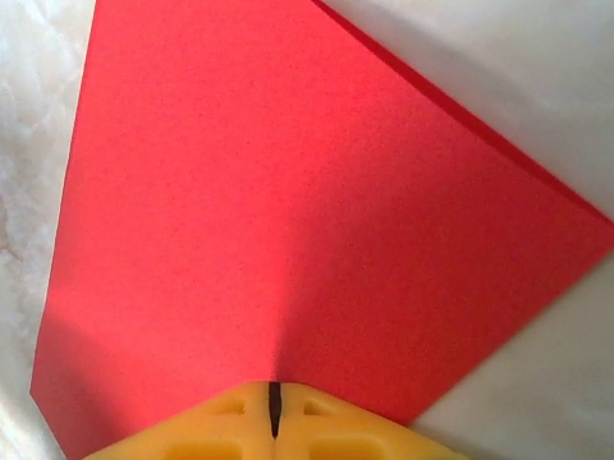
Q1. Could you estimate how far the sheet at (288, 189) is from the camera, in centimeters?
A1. 8.1

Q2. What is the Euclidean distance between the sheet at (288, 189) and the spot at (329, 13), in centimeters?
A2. 2.7

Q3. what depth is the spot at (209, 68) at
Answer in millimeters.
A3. 85

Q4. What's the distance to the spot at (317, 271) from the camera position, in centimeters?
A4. 8.1

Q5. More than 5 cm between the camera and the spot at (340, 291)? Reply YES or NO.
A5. YES

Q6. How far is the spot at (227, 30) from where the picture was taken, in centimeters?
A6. 8.0

